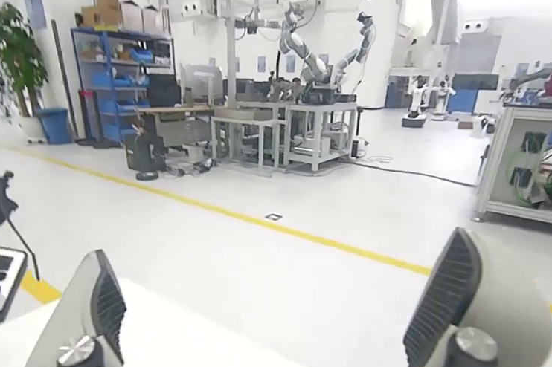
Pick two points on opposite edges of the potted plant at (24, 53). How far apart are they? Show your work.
Actual size ≈ 49.8 cm
Opposite edges: (2, 64), (38, 48)
Size in the image = √((38 − 2)² + (64 − 48)²) = 39 px
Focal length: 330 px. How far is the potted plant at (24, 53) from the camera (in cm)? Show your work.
Distance = focal length × actual size / size in the image = 330 × 49.8 / 39 = 421.4 cm
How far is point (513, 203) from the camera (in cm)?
266.6
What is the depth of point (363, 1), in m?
5.435
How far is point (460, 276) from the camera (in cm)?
8.5
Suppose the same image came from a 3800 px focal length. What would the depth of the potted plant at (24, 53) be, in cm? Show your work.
Distance = focal length × actual size / size in the image = 3800 × 49.8 / 39 = 4852.3 cm
